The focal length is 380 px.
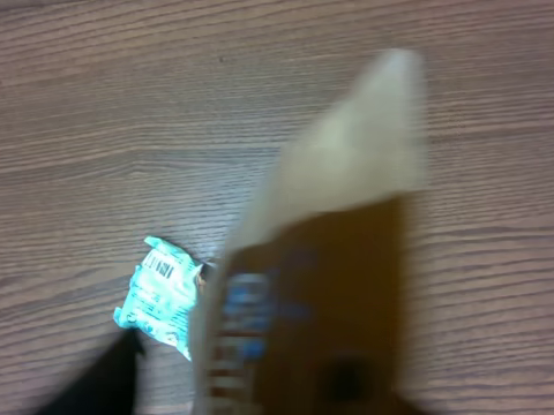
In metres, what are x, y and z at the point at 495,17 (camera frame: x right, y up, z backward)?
(0.199, 0.174, -0.361)

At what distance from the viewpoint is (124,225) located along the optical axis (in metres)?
0.319

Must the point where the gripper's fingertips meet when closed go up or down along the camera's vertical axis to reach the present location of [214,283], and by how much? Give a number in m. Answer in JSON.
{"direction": "down", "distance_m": 0.030}

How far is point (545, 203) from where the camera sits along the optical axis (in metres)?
0.345

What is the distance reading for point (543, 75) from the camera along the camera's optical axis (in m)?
0.358

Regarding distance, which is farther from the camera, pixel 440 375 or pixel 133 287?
pixel 440 375

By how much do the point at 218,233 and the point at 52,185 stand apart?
0.515 ft

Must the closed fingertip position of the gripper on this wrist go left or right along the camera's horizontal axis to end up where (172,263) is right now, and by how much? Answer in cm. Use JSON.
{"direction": "left", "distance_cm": 7.8}

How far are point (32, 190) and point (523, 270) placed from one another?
1.425 ft

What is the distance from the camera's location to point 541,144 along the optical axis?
351mm

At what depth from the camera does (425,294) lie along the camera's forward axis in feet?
1.082

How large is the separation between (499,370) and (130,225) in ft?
1.097

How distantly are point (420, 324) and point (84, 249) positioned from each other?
0.970 ft

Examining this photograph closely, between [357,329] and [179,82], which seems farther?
[179,82]

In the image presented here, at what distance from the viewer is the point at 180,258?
30.9cm

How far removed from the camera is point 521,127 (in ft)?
1.152

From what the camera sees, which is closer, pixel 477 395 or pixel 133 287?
pixel 133 287

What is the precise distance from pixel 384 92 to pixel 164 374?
1.026 ft

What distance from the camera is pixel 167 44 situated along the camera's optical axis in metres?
0.338

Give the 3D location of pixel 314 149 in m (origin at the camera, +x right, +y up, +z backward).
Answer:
(0.032, 0.052, -0.337)

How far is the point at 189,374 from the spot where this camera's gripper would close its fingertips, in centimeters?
24.8

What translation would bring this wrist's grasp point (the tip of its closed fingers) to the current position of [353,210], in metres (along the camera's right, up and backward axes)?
(0.073, 0.032, -0.230)

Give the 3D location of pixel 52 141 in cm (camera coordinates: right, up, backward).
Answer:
(-20.5, 6.1, -32.2)

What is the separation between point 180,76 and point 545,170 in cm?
33.3

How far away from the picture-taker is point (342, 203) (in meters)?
0.326
